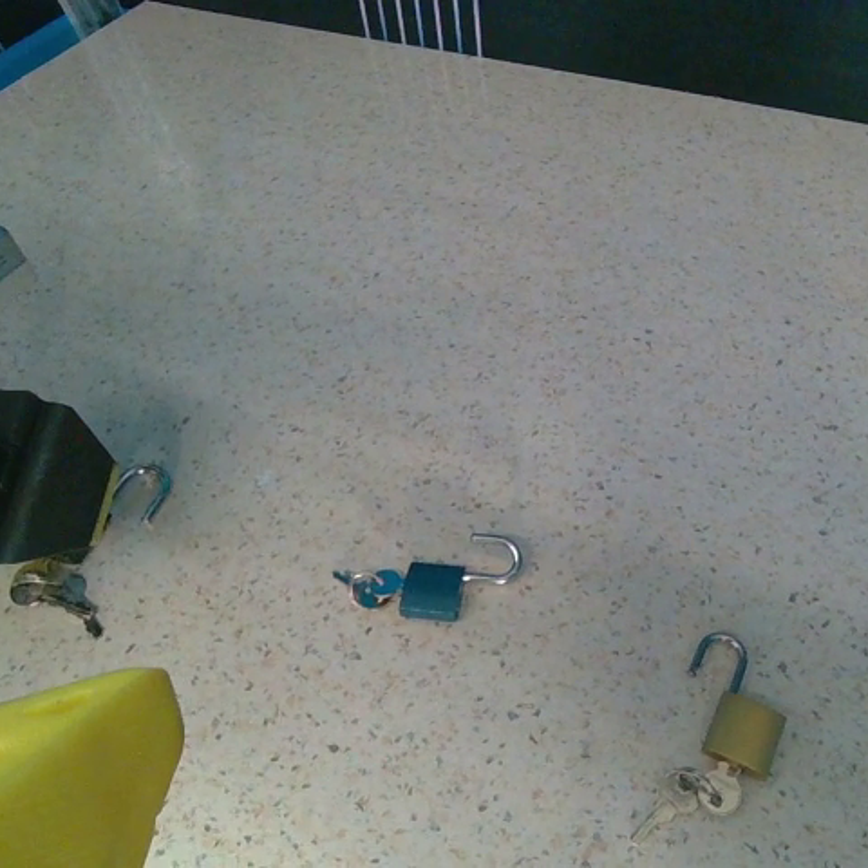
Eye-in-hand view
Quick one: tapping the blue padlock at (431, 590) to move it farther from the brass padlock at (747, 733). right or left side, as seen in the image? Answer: Right.
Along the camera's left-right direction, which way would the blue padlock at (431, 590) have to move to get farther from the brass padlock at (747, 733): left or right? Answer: Left.
